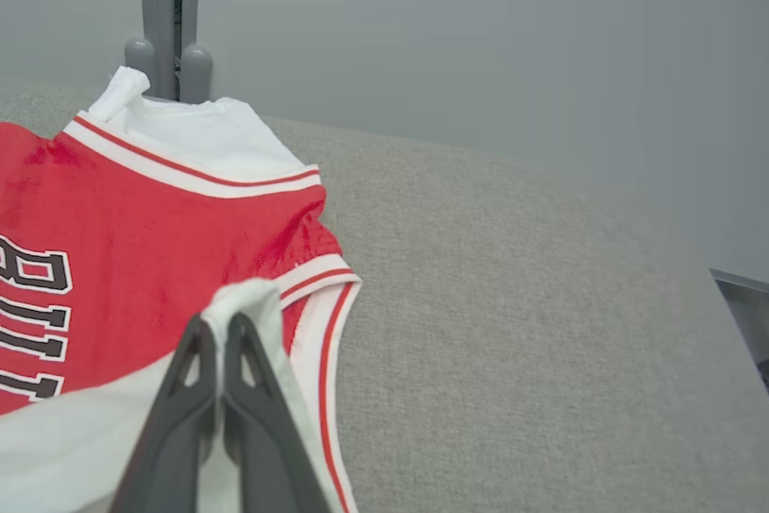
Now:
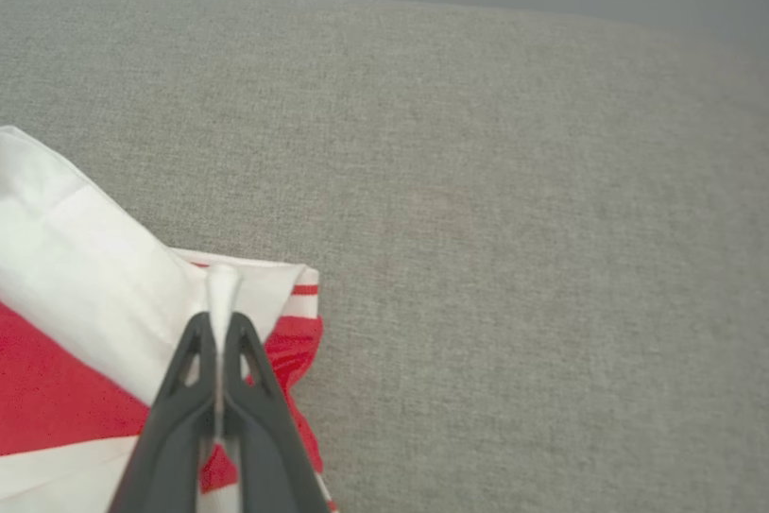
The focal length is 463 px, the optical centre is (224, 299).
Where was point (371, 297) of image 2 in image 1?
[381, 385]
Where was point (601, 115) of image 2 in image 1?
[533, 241]
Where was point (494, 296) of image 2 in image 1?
[472, 385]
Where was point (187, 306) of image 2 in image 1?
hidden
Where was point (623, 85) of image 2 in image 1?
[547, 217]
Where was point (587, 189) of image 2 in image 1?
[529, 300]
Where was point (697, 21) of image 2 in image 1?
[584, 149]
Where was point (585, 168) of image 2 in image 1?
[526, 283]
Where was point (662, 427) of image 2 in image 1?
[602, 488]
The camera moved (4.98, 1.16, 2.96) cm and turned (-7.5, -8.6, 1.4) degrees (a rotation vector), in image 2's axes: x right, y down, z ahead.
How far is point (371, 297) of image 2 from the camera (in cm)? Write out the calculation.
In image 1: (381, 385)
Lens distortion: small
With the camera's turn undone = (381, 385) rotated by (7.5, 8.6, -1.4) degrees = (462, 322)
Parallax in x = 462 − 371 = 91 px
Pixels from centre = 462 − 224 = 238 px
Depth = (focal length × move right − pixels from centre × move ahead) ÷ parallax = (463 × 4.98 − 238 × 2.96) ÷ 91 = (2305.74 − 704.48) ÷ 91 = 1601.26 ÷ 91 = 17.6 cm
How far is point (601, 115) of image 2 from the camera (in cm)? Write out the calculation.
In image 1: (533, 241)
Lens distortion: too large to triangulate
Depth ≈ 20.9 cm
